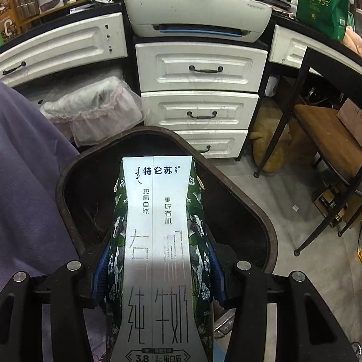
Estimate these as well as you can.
What's the length of the vector from the bin located at (253, 220) to pixel (216, 187) in centimetres? Tell me briefly.
roughly 7.0 centimeters
What's the z-distance of pixel (46, 182) from the camera in centimetres? Tell me briefly.
About 21.7 centimeters.
Tell me the distance from the camera to the bin located at (253, 220). Give it in centimetres. Tell me briefly.
About 23.4 centimeters from the camera.
Estimate the camera's range to pixel (216, 187). Give it in centimetres. Tell me briefly.
Approximately 26.9 centimeters.
Depth estimate for pixel (37, 64), please. Give it in centimetres. Tell me briefly.
I'd estimate 39.9 centimeters.
Which one is closer to the lens, pixel (136, 321) or pixel (75, 88), in this image? Tell me briefly.
That would be pixel (136, 321).
